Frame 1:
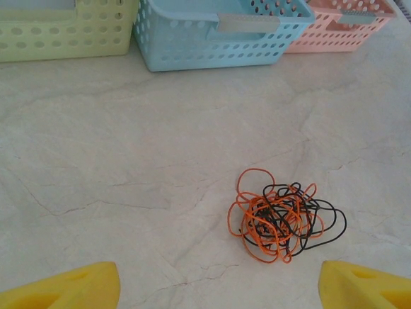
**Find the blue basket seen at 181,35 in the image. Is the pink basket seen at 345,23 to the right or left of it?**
right

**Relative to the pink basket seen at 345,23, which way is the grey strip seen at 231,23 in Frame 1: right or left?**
left

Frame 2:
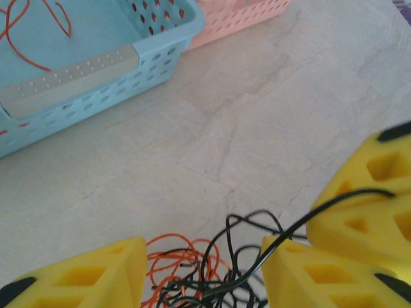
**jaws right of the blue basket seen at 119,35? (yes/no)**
yes

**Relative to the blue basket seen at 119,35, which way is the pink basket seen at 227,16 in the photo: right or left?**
right

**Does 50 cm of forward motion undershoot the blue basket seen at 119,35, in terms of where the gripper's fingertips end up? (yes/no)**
no

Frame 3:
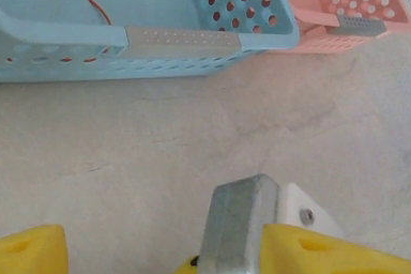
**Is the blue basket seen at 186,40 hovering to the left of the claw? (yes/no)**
no

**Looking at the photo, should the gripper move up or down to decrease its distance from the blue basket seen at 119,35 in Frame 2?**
up

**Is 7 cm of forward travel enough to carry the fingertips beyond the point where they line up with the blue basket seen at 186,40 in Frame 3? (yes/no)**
no

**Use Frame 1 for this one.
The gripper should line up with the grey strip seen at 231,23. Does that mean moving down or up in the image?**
up

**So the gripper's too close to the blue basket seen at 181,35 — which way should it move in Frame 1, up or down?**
down

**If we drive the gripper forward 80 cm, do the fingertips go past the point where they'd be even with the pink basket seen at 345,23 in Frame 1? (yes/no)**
yes

